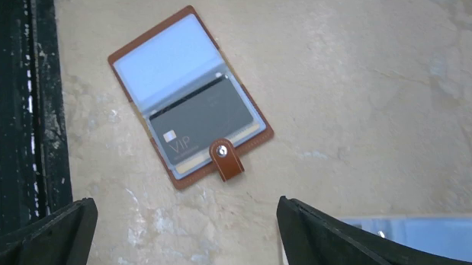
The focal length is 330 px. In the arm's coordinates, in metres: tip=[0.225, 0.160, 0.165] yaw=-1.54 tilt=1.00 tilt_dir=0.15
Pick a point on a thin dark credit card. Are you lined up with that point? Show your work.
Thin dark credit card: at (208, 114)
Spot straight below the gripper: (218, 194)
Gap right in the picture ≈ -0.008 m
Gap up in the picture ≈ 0.072 m
Picture right, in the arm's axes = (cos(yaw), sin(yaw)) = (cos(-1.54), sin(-1.54)) = (0.031, -1.000)
Picture up, in the arm's axes = (-sin(yaw), cos(yaw)) = (1.000, 0.031)
Move = gap right · picture right + gap up · picture up = -0.008 · (0.031, -1.000) + 0.072 · (1.000, 0.031) = (0.072, 0.010) m
New position = tip + move = (0.225, 0.160) + (0.072, 0.010) = (0.297, 0.170) m
Length of the move = √(0.072² + 0.010²) = 0.073 m
Lined up (within 0.02 m)? 0.073 ≥ 0.02, so no
